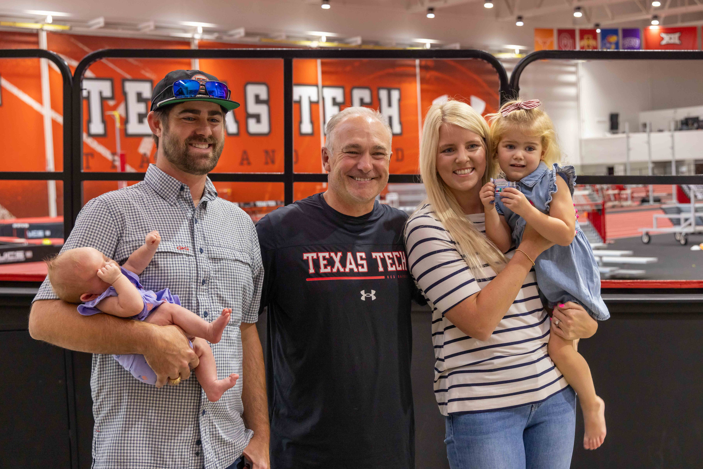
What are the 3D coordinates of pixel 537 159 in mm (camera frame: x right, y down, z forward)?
(632, -254, 1798)

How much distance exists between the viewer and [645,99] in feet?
55.3

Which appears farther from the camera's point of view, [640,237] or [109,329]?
[640,237]

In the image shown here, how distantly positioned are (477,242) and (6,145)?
7.59 meters

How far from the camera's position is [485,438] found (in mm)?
1512

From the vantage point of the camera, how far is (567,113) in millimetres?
15336

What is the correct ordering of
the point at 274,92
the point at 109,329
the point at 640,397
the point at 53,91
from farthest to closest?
1. the point at 53,91
2. the point at 274,92
3. the point at 640,397
4. the point at 109,329

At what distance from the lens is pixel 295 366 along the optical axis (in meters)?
1.74

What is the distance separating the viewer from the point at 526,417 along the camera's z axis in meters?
1.56

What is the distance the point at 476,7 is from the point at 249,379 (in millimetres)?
13263

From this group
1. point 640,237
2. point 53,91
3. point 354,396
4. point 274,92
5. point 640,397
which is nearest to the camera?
point 354,396

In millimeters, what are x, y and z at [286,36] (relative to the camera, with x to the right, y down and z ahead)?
(-1306, -3972, 10578)

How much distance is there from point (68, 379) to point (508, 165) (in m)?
2.33

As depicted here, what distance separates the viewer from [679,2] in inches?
567

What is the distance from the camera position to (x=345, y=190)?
1.75 meters

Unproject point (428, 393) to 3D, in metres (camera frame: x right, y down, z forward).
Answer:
(0.39, 0.80, 2.65)

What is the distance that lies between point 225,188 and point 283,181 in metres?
2.93

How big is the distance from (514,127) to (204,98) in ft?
3.30

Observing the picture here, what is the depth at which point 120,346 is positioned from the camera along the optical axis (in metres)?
1.38

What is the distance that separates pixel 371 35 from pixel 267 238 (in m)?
10.8

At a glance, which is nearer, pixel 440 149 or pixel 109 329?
pixel 109 329

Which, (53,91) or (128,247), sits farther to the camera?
(53,91)

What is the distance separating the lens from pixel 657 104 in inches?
666
